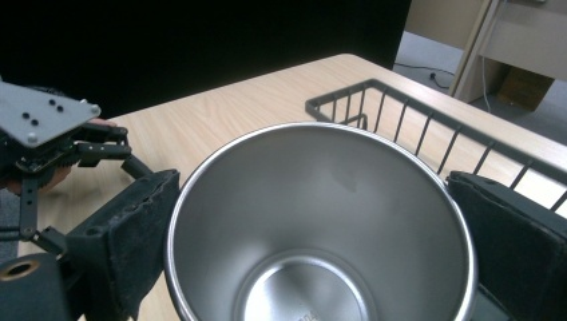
(1) Along the viewing direction, how far away is the shiny steel cup @ (321, 226)? It may not be in the frame, in which case answer 'n/a'.
Solution: 11.2 centimeters
